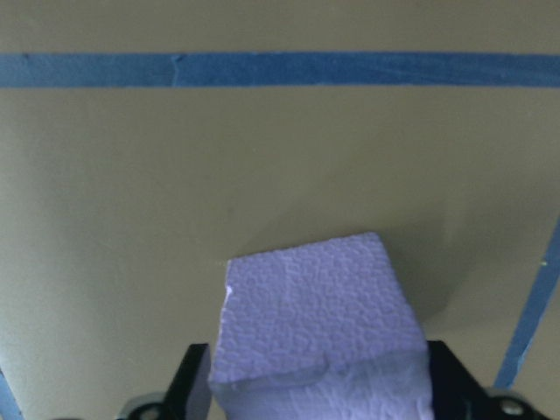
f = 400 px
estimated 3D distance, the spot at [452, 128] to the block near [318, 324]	0.08 m
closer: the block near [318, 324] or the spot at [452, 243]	the block near [318, 324]
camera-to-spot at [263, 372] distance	0.12 m
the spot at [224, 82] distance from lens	0.13 m
